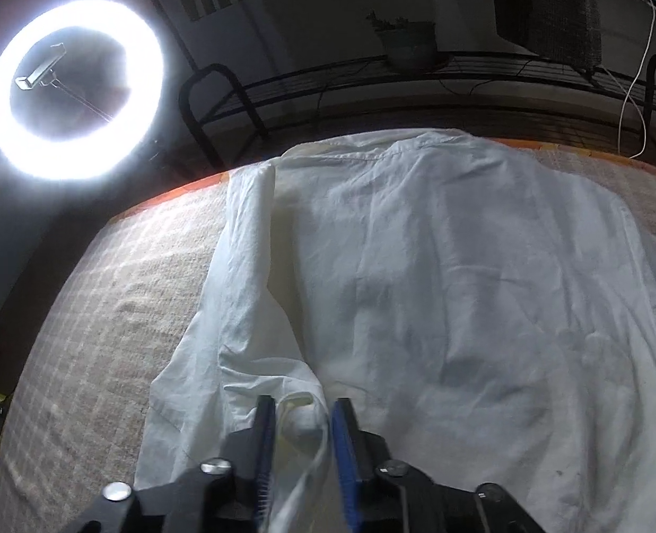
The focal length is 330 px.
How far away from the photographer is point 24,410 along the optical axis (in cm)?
25.3

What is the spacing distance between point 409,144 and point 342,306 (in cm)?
15.8

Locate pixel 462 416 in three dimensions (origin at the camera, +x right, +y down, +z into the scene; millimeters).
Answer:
(66, 68, 135)

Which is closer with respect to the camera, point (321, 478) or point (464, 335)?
point (321, 478)

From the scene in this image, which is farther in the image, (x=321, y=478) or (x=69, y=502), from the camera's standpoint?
(x=69, y=502)

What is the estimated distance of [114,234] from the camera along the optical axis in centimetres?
43.6

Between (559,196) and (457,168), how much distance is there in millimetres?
84

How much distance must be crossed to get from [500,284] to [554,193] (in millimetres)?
106

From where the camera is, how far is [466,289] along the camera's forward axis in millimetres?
173

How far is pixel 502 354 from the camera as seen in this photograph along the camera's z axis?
5.79 inches

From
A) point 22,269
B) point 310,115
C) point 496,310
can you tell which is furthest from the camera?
point 22,269

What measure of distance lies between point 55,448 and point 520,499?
379 millimetres

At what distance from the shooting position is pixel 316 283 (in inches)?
8.27

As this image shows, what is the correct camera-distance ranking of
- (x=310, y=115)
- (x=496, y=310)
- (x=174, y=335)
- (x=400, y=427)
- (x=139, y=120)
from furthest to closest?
(x=310, y=115) > (x=139, y=120) > (x=174, y=335) > (x=496, y=310) > (x=400, y=427)

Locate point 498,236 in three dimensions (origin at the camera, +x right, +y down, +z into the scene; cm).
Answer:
(11.1, -2.3, 19.1)

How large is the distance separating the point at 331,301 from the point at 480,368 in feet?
0.314

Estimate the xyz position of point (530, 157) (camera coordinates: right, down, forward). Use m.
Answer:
(0.174, -0.101, 0.231)

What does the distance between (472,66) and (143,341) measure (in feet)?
3.248

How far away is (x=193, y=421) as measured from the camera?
159mm

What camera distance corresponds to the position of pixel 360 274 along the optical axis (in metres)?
0.197

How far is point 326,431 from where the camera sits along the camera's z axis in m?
0.122

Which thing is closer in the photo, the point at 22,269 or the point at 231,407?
the point at 231,407

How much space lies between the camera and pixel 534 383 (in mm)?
132
